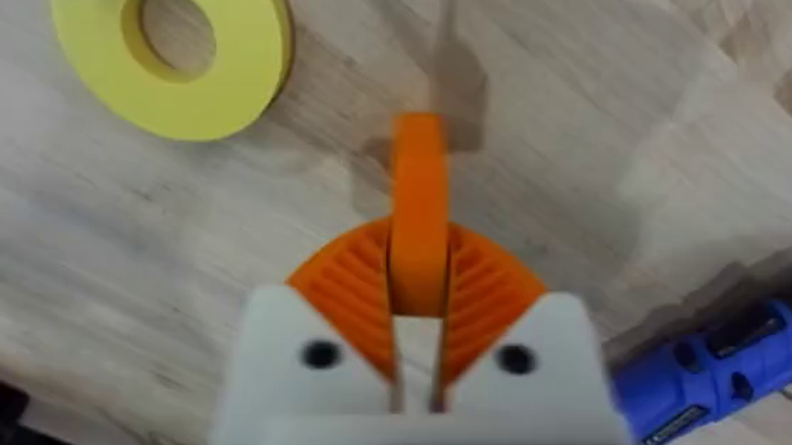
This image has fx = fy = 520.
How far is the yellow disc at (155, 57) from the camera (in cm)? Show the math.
Real size ≈ 8.9 cm
Endpoints: (68, 57), (289, 57)
Size in pixels = 289 − 68 = 221 px
Distance from the camera = focal length × real size ÷ size in pixels = 520 × 8.9 ÷ 221 = 20.9 cm
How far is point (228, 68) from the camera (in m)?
0.208
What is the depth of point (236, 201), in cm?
25.9
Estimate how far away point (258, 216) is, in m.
0.263
